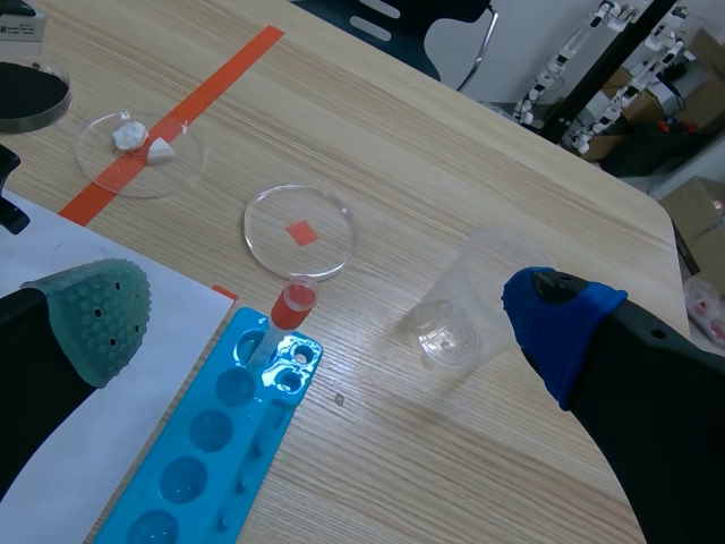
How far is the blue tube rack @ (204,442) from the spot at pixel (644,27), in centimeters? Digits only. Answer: 171.5
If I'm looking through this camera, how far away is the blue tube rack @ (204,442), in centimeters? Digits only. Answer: 19.6
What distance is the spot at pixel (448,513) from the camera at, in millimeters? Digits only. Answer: 281
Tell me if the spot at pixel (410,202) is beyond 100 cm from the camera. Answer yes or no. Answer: no
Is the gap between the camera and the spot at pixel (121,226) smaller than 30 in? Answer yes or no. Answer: yes
